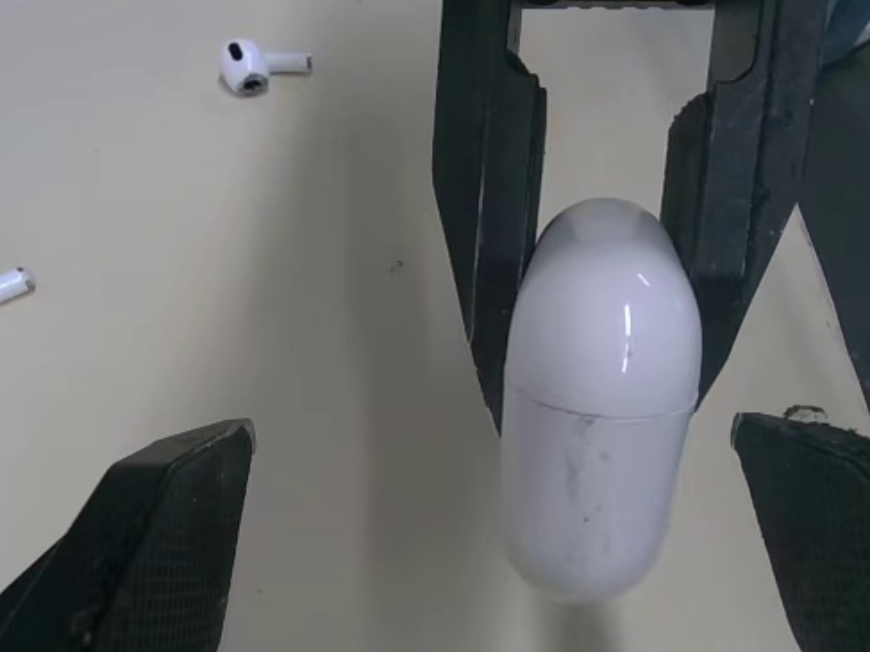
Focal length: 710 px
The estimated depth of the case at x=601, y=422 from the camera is 7.7 centimeters.
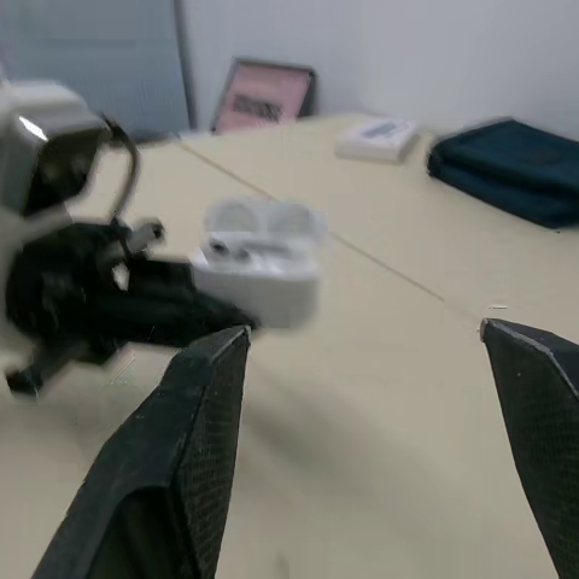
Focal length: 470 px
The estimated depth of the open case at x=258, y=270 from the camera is 18.7 centimeters.
